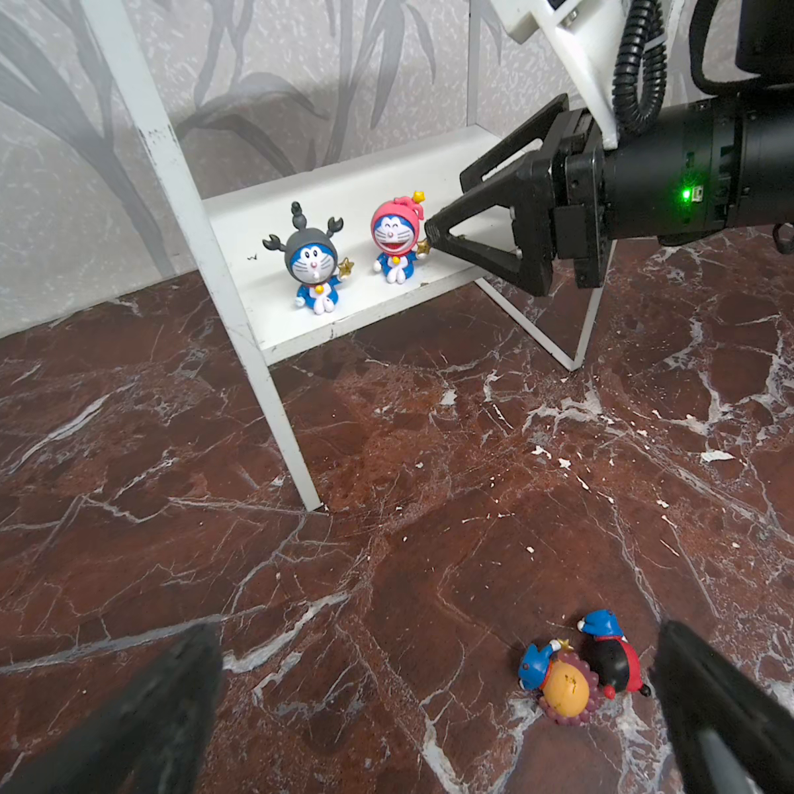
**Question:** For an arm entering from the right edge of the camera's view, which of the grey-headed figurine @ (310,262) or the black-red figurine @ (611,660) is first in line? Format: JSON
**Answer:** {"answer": "the black-red figurine"}

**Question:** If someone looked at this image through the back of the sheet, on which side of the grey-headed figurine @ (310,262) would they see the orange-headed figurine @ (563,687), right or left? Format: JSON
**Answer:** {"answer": "left"}

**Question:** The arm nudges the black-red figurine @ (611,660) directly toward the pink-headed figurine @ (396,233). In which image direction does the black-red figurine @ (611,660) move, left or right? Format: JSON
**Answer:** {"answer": "left"}

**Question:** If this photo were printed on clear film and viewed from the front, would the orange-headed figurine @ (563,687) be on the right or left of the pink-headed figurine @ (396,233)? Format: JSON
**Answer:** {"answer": "right"}

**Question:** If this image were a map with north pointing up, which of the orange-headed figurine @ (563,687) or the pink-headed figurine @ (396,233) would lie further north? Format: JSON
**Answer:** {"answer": "the pink-headed figurine"}

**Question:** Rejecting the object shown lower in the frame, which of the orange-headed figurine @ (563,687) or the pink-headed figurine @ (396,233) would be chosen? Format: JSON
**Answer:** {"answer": "the pink-headed figurine"}

